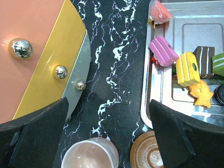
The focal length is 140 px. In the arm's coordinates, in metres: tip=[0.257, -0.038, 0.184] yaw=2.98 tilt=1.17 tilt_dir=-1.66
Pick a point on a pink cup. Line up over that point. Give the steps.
Pink cup: at (90, 154)
Spot straight below the gripper: (122, 115)
Gap right in the picture ~ -0.070 m
Gap up in the picture ~ -0.083 m
Picture right, in the arm's axes = (cos(yaw), sin(yaw)) = (cos(2.98), sin(2.98)) = (-0.987, 0.161)
Picture up, in the arm's axes = (-sin(yaw), cos(yaw)) = (-0.161, -0.987)
Move = gap right * picture right + gap up * picture up = -0.070 * (-0.987, 0.161) + (-0.083) * (-0.161, -0.987) = (0.082, 0.071) m
Target = tip + move = (0.257, -0.038) + (0.082, 0.071) = (0.339, 0.033) m
Length of the move = sqrt(0.082**2 + 0.071**2) = 0.108 m
Lined up before moving (within 0.02 m)? 0.108 >= 0.02, so no
